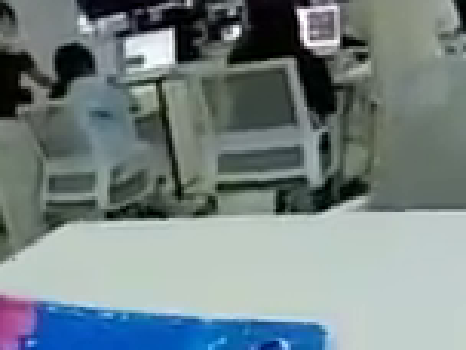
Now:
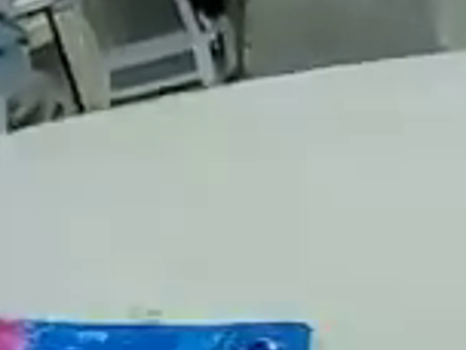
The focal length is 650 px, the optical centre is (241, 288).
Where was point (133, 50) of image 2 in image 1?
[244, 137]
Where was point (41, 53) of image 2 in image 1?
[147, 122]
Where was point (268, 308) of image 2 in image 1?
out of view
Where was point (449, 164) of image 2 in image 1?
out of view
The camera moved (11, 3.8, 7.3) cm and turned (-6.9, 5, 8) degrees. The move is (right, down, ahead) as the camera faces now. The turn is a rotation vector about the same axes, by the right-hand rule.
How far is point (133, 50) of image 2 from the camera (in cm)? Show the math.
Match in image 1: (244, 137)
Lens distortion: too large to triangulate
Depth by eye ≈ 253.1 cm
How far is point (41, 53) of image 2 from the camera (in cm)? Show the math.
Match in image 1: (147, 122)
Lens distortion: too large to triangulate
Depth by eye ≈ 337.0 cm
